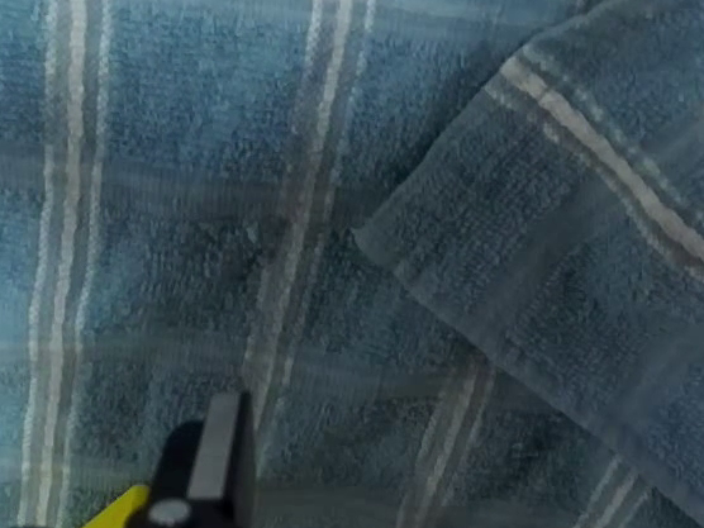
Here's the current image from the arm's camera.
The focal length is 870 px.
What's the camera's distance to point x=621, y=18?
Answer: It's about 19.8 cm away.
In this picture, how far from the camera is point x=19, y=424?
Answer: About 25.2 cm.
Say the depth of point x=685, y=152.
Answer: 21.0 cm, roughly.
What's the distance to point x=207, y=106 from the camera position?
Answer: Approximately 21.5 cm.
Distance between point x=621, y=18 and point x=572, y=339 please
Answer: Around 8.7 cm, point to point.
